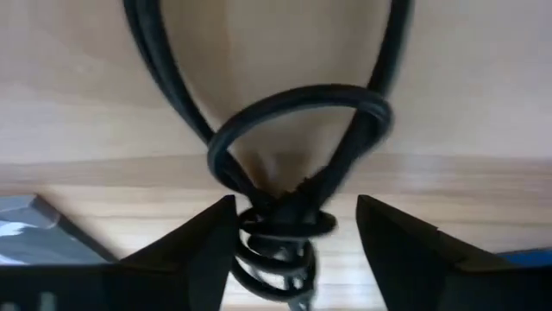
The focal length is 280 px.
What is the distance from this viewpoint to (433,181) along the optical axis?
4.81 inches

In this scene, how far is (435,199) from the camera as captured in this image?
132mm

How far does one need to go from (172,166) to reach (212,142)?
0.117ft

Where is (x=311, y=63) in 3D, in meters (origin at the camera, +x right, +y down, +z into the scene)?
(0.011, -0.027, 0.081)

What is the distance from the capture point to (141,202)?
0.138 m

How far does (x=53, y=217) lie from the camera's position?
146 millimetres

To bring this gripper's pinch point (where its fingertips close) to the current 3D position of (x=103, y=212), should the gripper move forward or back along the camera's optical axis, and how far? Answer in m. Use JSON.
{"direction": "forward", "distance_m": 0.037}

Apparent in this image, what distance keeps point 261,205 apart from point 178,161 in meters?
0.039

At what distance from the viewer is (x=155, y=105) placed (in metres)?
0.093

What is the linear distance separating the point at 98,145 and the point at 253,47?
74 millimetres

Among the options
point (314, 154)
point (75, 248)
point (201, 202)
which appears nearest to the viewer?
point (314, 154)

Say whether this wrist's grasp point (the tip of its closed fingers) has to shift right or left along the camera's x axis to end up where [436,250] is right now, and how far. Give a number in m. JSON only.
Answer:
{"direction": "right", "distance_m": 0.027}

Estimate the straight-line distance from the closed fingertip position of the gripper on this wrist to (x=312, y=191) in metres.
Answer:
0.015

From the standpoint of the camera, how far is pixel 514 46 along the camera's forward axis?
0.077m

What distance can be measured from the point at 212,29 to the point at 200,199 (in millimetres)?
84

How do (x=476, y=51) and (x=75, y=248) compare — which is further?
(x=75, y=248)

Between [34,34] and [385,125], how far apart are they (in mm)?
100

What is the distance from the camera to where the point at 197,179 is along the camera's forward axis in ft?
0.403

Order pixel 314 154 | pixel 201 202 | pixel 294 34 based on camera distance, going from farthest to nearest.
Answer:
pixel 201 202 > pixel 314 154 > pixel 294 34

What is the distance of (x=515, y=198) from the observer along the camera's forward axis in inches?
5.07

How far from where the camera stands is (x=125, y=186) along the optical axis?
5.04 inches

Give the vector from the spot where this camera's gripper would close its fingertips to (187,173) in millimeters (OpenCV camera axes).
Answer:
(-48, -12, 10)

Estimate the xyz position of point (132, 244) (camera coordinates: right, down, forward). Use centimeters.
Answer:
(-9.0, 5.5, 17.5)

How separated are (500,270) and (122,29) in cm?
10.4

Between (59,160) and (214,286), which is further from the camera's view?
(59,160)

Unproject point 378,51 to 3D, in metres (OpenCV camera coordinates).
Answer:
(0.030, -0.030, 0.079)
